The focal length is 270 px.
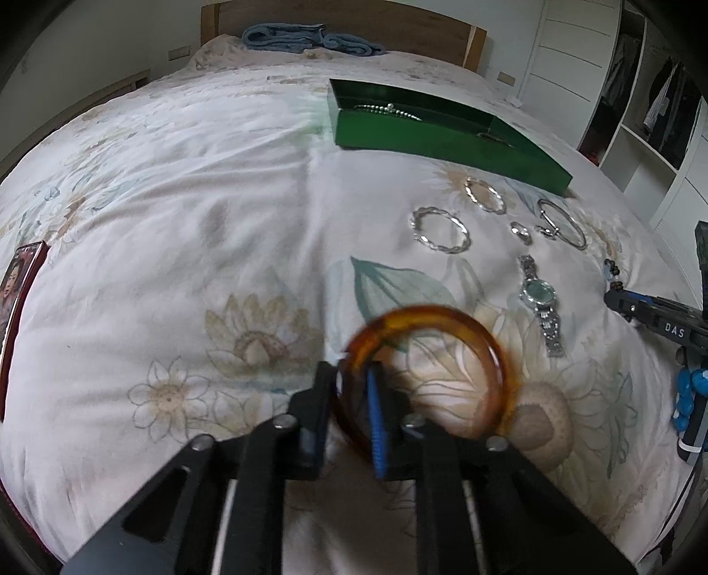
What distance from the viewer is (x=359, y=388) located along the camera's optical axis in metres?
0.103

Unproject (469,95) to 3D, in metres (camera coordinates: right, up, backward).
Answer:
(0.426, 0.725, -0.705)

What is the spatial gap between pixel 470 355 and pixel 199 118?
0.387 meters

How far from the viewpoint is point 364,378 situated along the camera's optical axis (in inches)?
4.15

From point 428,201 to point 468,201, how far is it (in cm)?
3.8

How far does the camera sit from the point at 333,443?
0.293ft

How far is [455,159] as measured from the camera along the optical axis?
0.743ft

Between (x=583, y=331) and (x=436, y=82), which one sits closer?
(x=583, y=331)

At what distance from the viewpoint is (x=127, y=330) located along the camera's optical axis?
0.096m

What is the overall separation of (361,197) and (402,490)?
161mm

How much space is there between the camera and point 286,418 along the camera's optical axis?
78mm

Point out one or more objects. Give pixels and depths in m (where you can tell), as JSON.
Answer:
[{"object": "amber bangle", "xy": [486, 345]}, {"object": "silver watch", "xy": [540, 300], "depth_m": 0.135}, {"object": "phone", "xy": [17, 284]}]

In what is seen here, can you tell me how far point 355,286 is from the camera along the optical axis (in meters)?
0.127

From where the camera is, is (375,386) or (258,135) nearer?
(375,386)

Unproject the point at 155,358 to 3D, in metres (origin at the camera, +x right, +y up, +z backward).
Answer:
(-0.084, -0.026, -0.093)

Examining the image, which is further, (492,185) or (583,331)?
(492,185)

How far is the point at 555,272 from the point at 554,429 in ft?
0.384

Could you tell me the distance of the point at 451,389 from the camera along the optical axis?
103 mm
